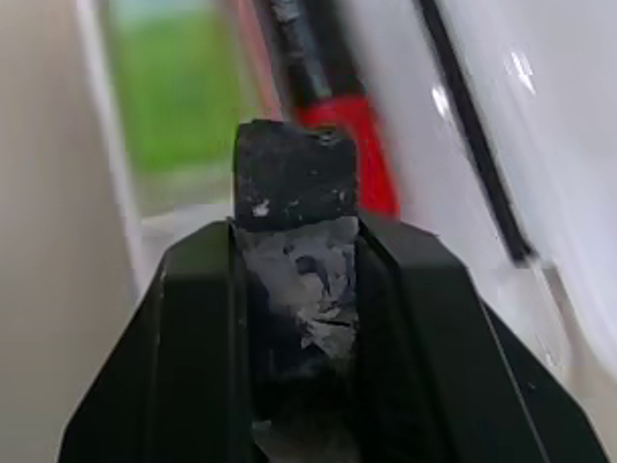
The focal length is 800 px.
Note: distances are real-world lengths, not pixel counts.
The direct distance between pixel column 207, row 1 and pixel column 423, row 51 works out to 5.8 cm.
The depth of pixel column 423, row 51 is 21.0 cm.
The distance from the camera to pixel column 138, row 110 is 18.9 cm.
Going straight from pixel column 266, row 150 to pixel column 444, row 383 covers 3.5 cm.
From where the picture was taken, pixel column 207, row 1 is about 20.1 cm away.
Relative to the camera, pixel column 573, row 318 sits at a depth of 19.2 cm.
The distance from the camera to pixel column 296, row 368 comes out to 8.2 cm.
